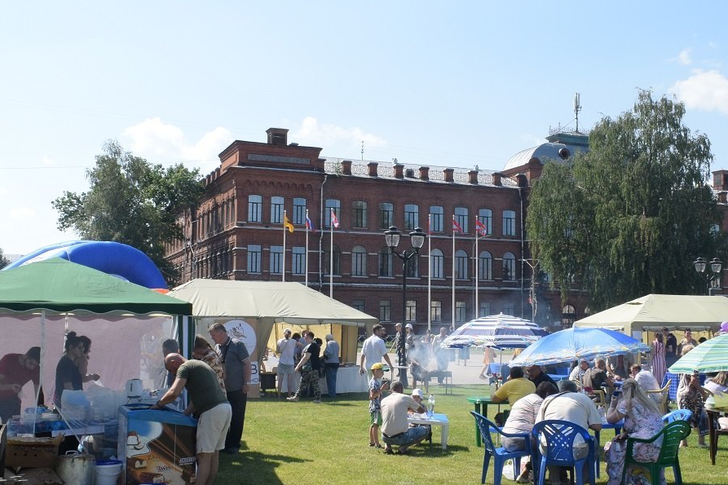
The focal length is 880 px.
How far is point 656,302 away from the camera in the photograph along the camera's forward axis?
23539mm

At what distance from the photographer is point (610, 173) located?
50552 millimetres

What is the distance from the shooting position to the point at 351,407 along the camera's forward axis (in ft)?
66.8

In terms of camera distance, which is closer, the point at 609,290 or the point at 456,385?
the point at 456,385

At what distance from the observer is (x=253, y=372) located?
23.1 m

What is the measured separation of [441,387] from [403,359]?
322cm

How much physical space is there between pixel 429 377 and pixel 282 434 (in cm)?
1123

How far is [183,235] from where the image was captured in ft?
240

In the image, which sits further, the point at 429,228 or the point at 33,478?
the point at 429,228

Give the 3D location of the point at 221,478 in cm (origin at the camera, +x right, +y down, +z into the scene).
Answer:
(-176, 291, 1088)

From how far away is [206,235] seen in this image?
6729cm

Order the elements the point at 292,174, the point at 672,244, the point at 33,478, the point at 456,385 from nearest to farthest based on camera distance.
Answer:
1. the point at 33,478
2. the point at 456,385
3. the point at 672,244
4. the point at 292,174

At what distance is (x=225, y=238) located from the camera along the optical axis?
6113 cm

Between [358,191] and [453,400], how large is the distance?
131 feet

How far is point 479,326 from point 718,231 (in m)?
31.8

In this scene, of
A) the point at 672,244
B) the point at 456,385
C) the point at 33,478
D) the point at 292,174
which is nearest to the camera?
the point at 33,478

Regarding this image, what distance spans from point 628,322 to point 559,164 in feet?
105

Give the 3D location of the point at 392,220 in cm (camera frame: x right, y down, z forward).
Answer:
(204, -155, 6284)

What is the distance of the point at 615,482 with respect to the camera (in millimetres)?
9938

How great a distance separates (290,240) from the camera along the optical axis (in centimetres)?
5920

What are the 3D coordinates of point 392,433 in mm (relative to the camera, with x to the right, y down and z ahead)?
(422, 2806, 12942)

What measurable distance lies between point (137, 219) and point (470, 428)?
1921 inches

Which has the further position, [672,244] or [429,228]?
[429,228]
